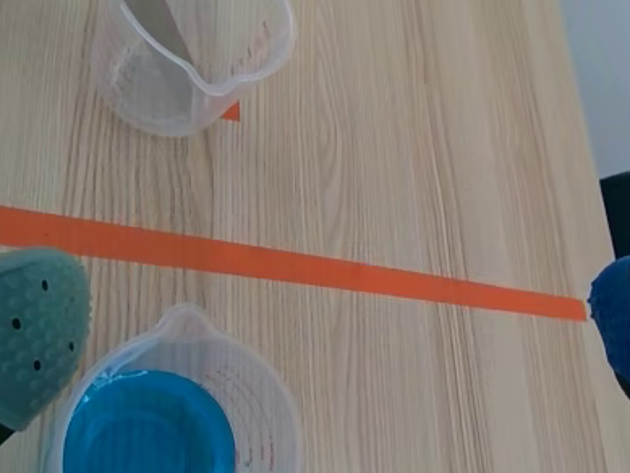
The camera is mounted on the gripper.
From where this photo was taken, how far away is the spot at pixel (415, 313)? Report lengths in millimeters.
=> 436
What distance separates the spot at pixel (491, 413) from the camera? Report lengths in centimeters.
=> 44
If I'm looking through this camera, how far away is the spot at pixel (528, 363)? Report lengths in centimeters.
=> 47
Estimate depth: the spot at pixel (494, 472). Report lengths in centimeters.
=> 42
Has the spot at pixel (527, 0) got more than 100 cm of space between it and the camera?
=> no
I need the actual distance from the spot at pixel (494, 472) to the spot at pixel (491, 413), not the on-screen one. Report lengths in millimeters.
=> 40
